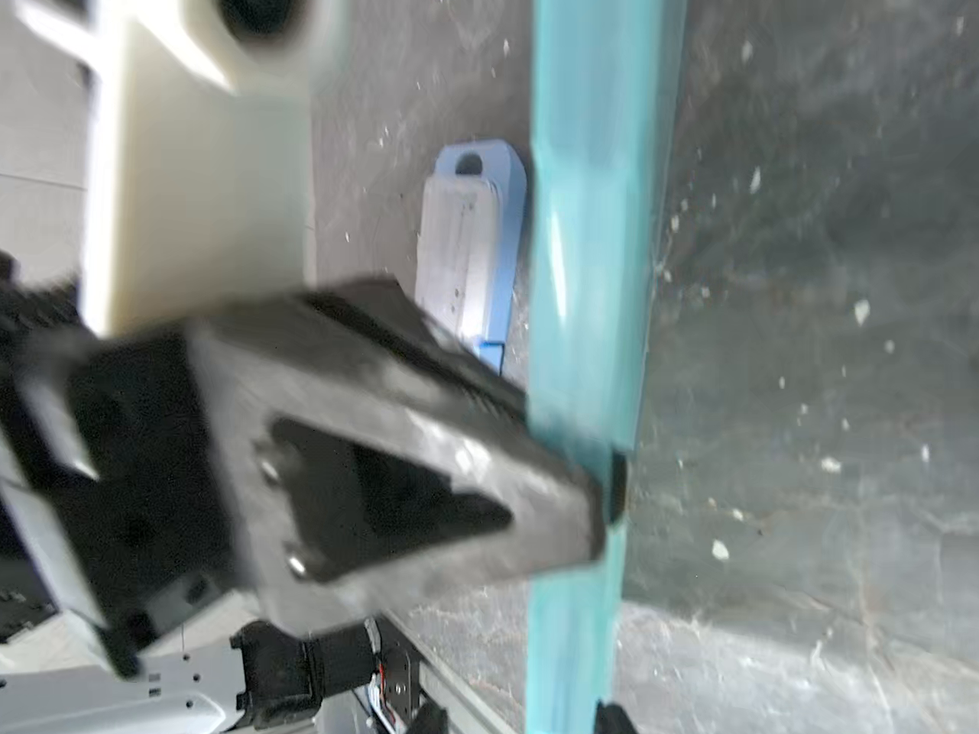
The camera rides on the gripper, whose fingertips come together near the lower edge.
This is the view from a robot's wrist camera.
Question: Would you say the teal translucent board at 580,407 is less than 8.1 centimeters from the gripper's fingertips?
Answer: yes

